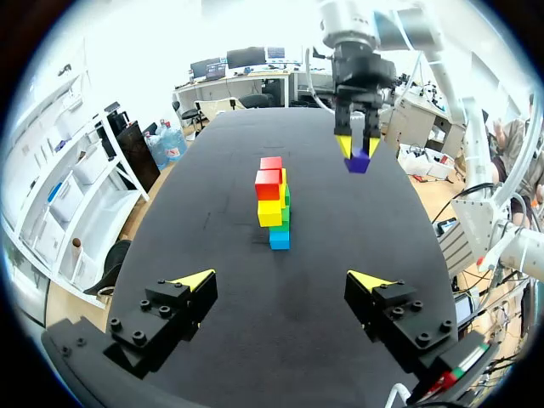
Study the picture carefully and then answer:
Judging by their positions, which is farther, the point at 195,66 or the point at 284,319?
the point at 195,66

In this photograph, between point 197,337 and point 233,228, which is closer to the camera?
point 197,337

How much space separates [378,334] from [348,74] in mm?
260

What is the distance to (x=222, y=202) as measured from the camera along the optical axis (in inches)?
14.31

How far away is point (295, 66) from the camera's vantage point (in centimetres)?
207.0

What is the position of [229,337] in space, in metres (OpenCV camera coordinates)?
(-0.071, 0.184, 0.199)

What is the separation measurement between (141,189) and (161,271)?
60.53 inches

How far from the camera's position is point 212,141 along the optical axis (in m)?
0.548

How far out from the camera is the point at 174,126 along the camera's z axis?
1686mm

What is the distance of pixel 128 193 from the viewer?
4.157 ft

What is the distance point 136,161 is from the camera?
129.0 cm

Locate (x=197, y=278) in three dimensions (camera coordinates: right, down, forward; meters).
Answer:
(-0.044, 0.038, 0.083)

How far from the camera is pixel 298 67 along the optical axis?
204.1 cm

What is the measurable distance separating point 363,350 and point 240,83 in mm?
3264

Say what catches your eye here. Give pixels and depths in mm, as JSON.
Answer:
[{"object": "purple cube", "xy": [357, 161], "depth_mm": 249}]

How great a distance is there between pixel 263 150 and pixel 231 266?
13.37 inches

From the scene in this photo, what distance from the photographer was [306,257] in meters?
0.280

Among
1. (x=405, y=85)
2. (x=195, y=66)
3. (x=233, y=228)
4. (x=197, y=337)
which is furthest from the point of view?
(x=195, y=66)
